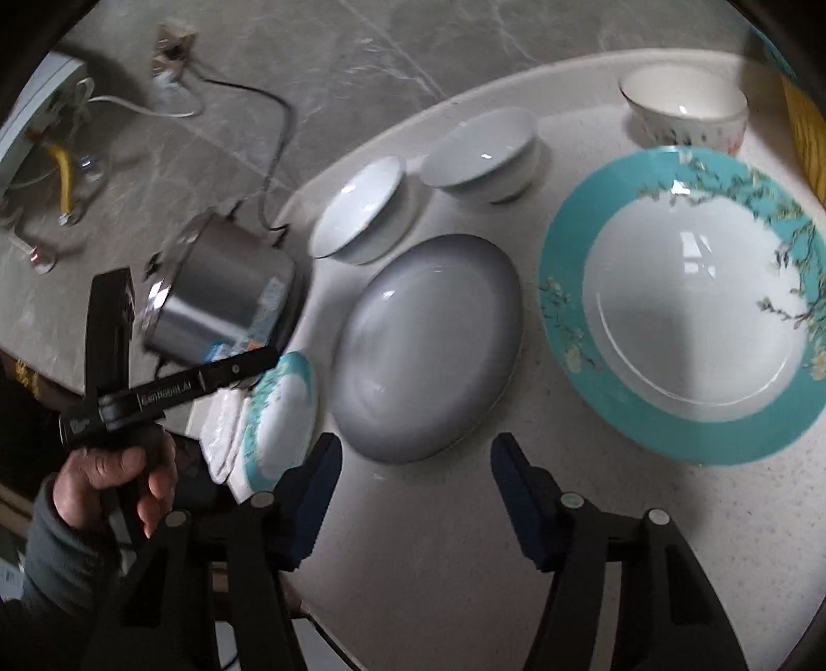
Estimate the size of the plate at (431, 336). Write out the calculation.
Actual size ~ 19.7 cm
Edge pixels: (368, 458), (488, 241)
Apparent size = sqrt((488 - 368)**2 + (458 - 241)**2) = 248 px
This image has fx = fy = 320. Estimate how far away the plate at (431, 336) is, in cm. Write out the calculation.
Distance from the camera = focal length * actual size / apparent size = 320 * 19.7 / 248 = 25.4 cm
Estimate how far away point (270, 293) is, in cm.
39.1
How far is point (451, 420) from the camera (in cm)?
20.8
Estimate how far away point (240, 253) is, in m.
0.362
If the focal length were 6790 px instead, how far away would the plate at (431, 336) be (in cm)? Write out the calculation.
Distance from the camera = focal length * actual size / apparent size = 6790 * 19.7 / 248 = 539.4 cm
